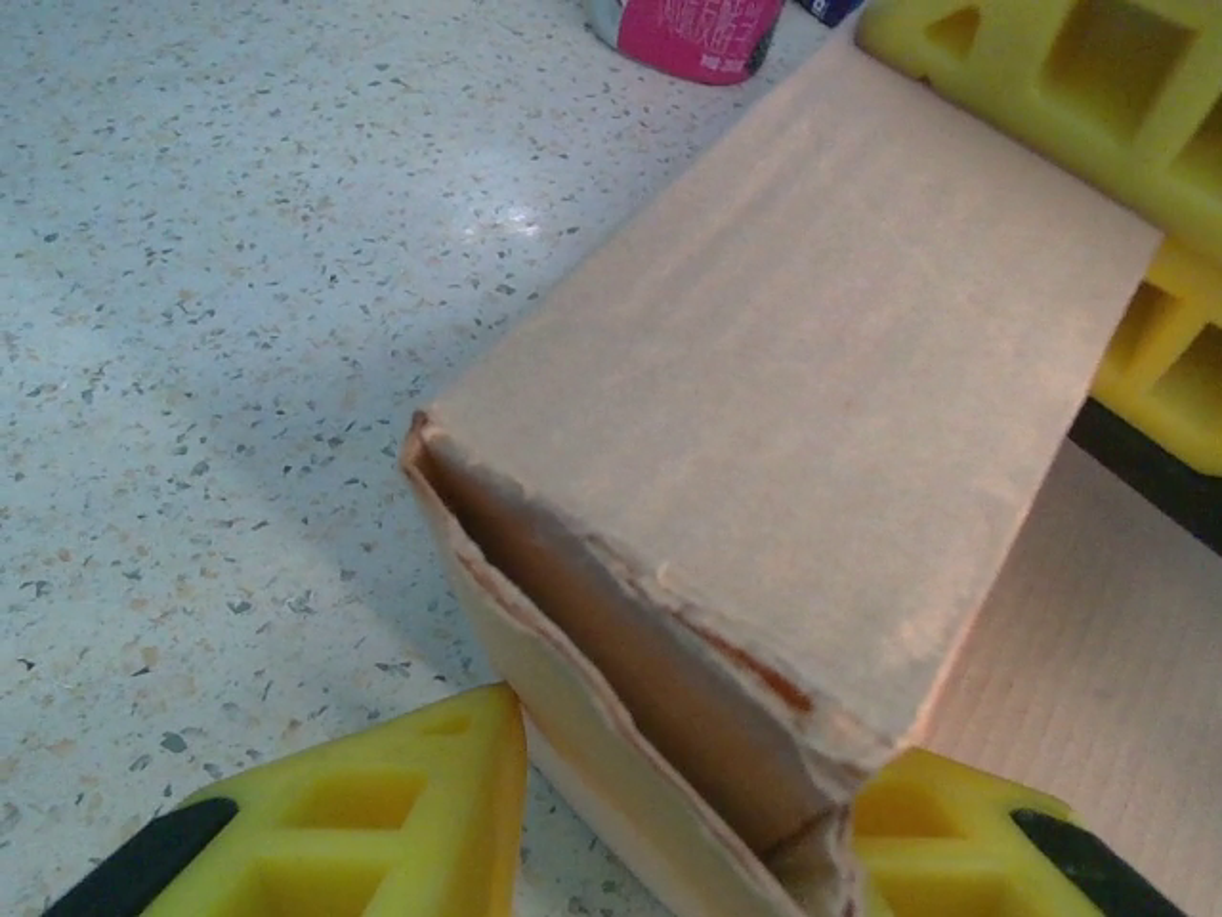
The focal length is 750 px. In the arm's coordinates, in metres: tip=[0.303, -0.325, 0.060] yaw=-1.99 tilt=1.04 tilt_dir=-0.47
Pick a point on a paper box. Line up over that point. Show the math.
Paper box: pixel (802, 383)
Where the gripper would land: (621, 730)
Offset right in the picture ≈ 0.010 m
Offset up in the picture ≈ 0.017 m
Picture right, in the arm's axes = (cos(yaw), sin(yaw)) = (cos(-1.99), sin(-1.99)) = (-0.407, -0.913)
Picture up, in the arm's axes = (-sin(yaw), cos(yaw)) = (0.913, -0.407)
Move = offset right * picture right + offset up * picture up = 0.010 * (-0.407, -0.913) + 0.017 * (0.913, -0.407) = (0.011, -0.016) m
Target = tip + move = (0.303, -0.325) + (0.011, -0.016) = (0.314, -0.341) m
Distance to move = sqrt(0.011^2 + (-0.016)^2) = 0.019 m
Lined up already (within 0.02 m)? 0.019 < 0.02, so yes
